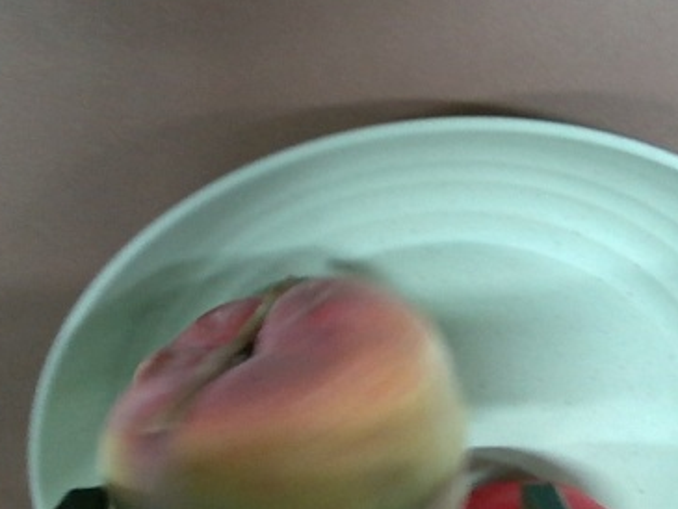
What's the distance from my viewpoint to point [405, 370]?
It's about 14.5 cm away.
Which one is farther, camera-wise: point [47, 52] or the peach located at [288, 439]?
That would be point [47, 52].
Give the depth of point [104, 229] relative to the camera.
18.3 cm.
Find the distance between point [658, 478] and the camera.
It's roughly 19.9 cm from the lens.
